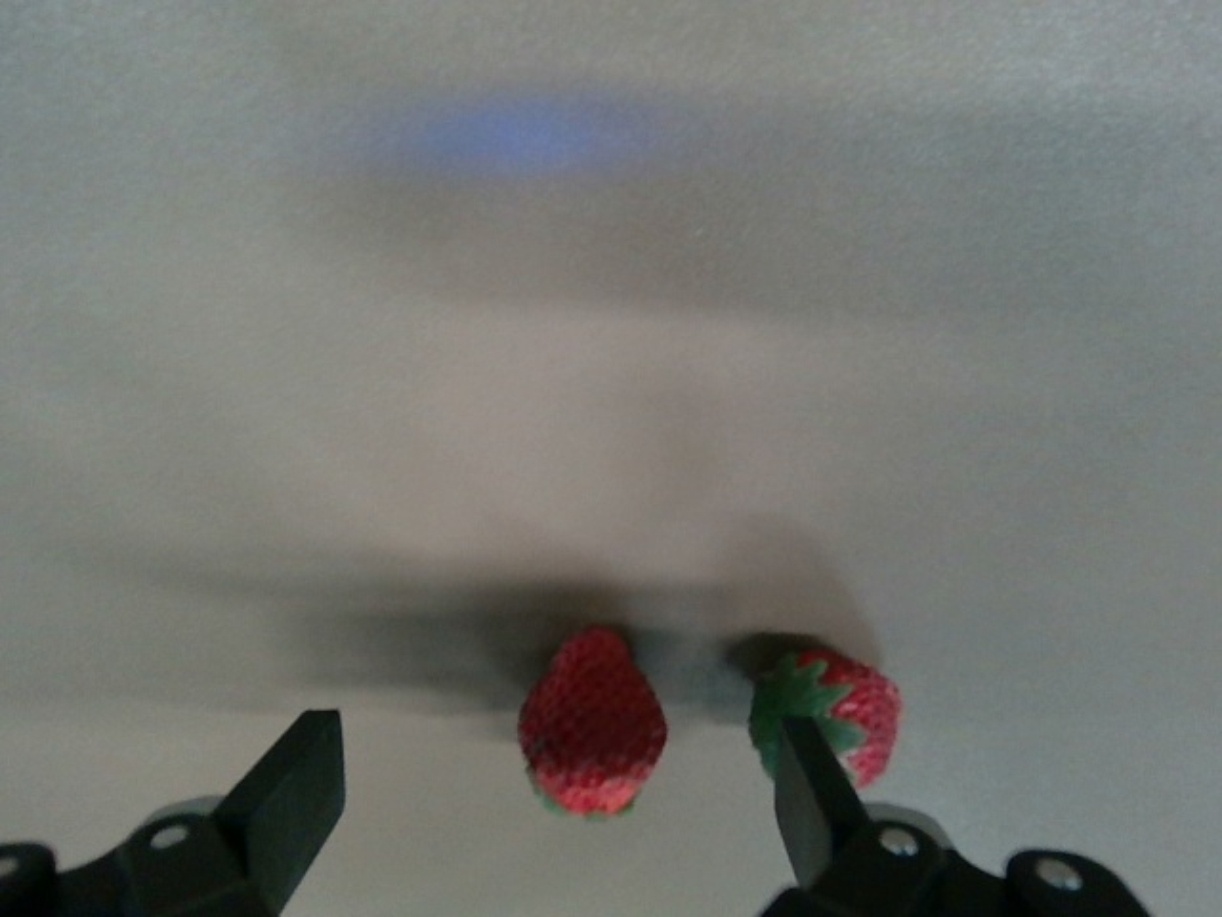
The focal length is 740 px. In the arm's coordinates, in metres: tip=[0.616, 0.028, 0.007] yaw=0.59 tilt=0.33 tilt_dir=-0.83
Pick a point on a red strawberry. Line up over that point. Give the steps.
Red strawberry: at (592, 725)
Spot straight below the gripper: (567, 730)
Gap right in the picture ≈ 0.006 m
Gap up in the picture ≈ 0.014 m
Picture right, in the arm's axes = (cos(yaw), sin(yaw)) = (cos(0.59), sin(0.59)) = (0.831, 0.556)
Picture up, in the arm's axes = (-sin(yaw), cos(yaw)) = (-0.556, 0.831)
Move = gap right * picture right + gap up * picture up = 0.006 * (0.831, 0.556) + 0.014 * (-0.556, 0.831) = (-0.003, 0.015) m
New position = tip + move = (0.616, 0.028) + (-0.003, 0.015) = (0.613, 0.043) m
Length of the move = sqrt((-0.003)^2 + 0.015^2) = 0.015 m
Lined up to begin with (within 0.02 m)? 0.015 < 0.02, so yes
